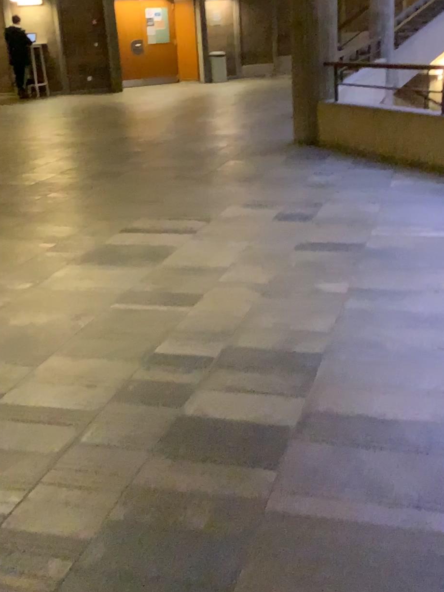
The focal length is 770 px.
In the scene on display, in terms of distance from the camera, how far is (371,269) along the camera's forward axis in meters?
4.40

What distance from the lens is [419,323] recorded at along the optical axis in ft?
11.9

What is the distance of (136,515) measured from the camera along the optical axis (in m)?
2.37

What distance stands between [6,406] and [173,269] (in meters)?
1.73

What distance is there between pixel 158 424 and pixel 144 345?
2.46 feet

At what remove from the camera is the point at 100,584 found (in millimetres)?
2095

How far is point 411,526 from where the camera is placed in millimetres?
2255

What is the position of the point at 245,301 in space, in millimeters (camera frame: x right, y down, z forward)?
(122, 30, 4033)

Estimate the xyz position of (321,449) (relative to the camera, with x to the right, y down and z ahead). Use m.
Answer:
(0.34, 0.52, 2.66)

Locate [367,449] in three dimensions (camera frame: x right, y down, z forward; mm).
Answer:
(495, 519, 2639)

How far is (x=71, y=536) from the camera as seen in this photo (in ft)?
7.50

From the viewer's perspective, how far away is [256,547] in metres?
2.20

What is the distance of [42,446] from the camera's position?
2765 millimetres

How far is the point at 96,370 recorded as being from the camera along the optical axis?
11.0 ft
